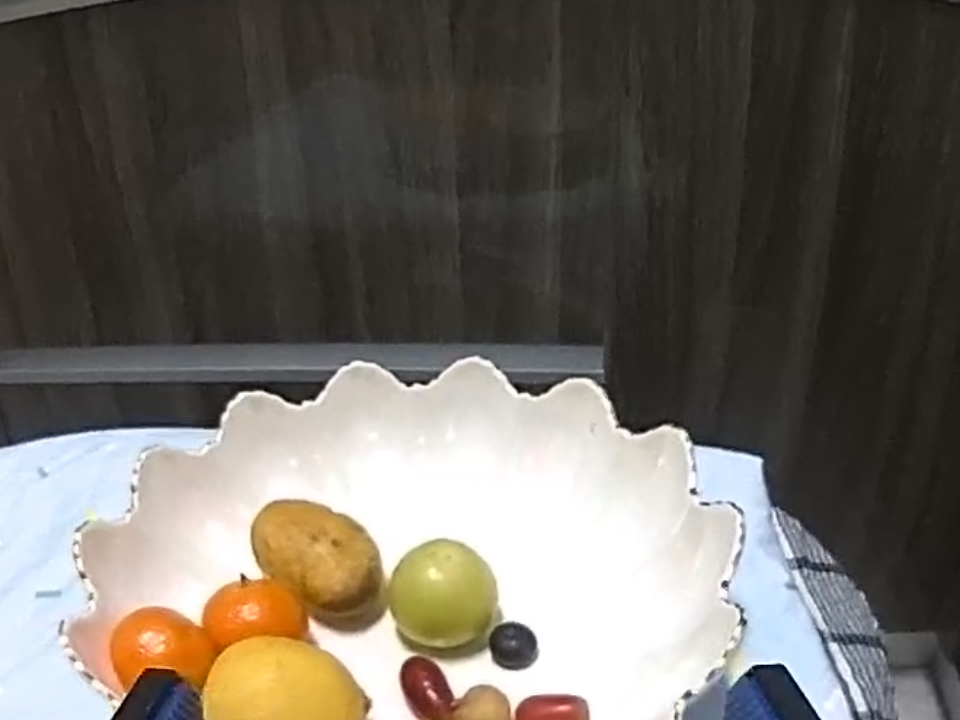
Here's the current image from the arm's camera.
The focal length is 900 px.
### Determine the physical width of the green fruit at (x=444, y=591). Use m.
0.046

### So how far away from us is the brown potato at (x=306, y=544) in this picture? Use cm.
40.3

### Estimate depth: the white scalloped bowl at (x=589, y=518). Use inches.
17.0

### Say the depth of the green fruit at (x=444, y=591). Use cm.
37.4

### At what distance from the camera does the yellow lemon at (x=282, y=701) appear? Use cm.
31.4

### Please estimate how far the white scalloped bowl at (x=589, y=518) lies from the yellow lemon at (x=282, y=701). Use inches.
7.2

